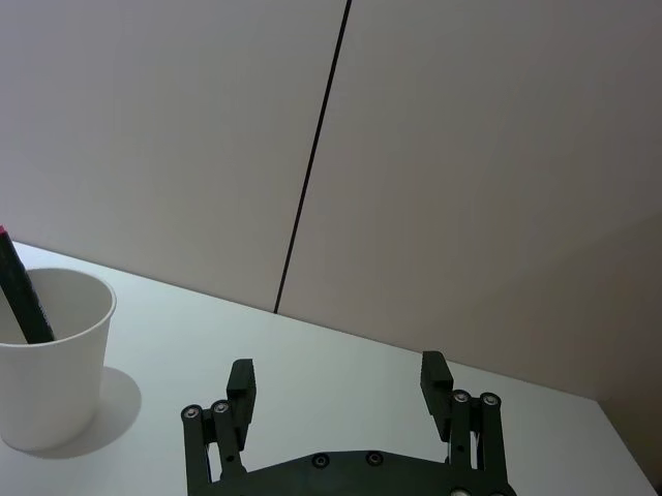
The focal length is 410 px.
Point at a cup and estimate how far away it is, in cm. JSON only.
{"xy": [49, 379], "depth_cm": 26.0}
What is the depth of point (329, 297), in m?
0.499
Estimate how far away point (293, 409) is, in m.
0.396
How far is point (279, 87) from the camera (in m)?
0.401
